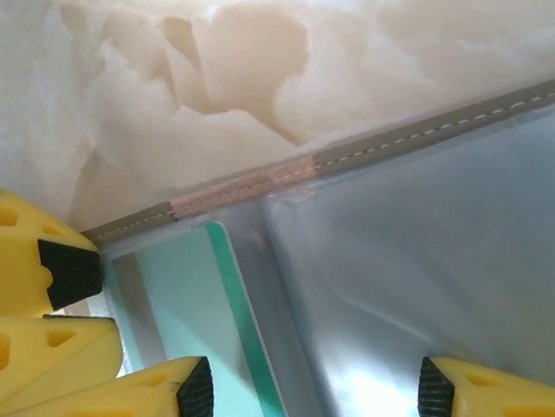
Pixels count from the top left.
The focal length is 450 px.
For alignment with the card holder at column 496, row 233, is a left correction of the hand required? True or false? False.
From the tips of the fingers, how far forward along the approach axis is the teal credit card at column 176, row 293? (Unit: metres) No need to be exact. Still 0.03 m.
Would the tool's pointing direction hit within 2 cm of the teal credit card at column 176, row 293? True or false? False.
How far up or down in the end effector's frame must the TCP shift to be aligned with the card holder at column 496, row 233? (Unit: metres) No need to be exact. It's 0.03 m up in the gripper's frame.
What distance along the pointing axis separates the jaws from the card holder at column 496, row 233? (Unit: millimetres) About 6 mm.
